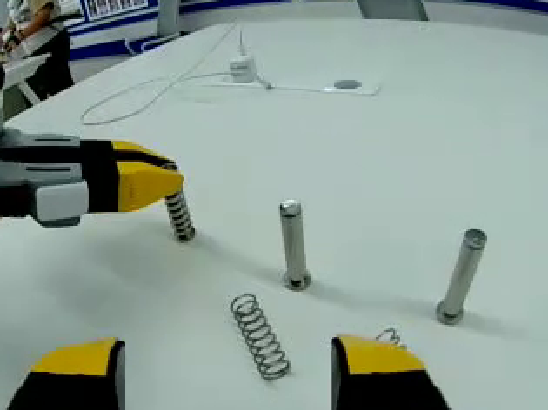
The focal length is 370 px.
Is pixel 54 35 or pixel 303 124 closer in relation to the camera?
pixel 303 124

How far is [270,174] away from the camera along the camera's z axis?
328mm

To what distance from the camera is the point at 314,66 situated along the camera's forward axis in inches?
23.02

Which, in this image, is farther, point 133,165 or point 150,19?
point 150,19

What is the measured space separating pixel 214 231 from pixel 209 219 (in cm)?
1.7

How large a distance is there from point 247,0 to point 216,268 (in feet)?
8.139

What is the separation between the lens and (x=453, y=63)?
540mm

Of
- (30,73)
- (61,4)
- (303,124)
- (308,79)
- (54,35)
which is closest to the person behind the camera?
(303,124)

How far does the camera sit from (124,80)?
0.716 m

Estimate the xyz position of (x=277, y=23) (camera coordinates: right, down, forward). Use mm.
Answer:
(21, -550, 1018)

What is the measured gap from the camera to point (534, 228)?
0.722 feet

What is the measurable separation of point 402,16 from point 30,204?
61.41 inches

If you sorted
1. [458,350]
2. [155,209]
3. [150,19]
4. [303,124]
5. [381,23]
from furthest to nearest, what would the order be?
[150,19], [381,23], [303,124], [155,209], [458,350]

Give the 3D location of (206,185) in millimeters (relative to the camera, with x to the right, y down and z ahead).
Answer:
(-61, -18, 327)

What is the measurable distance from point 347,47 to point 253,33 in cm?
36.5

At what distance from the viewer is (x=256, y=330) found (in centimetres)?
19.0

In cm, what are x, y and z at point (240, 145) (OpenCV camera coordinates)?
(-3.5, -6.4, 38.4)

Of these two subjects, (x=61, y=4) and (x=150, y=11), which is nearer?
(x=150, y=11)

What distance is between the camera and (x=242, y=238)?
0.262m

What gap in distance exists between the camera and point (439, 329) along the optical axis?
0.178 m

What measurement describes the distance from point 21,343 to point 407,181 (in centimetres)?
31.6

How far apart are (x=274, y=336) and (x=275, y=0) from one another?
95.47 inches

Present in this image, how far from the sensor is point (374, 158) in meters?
0.326
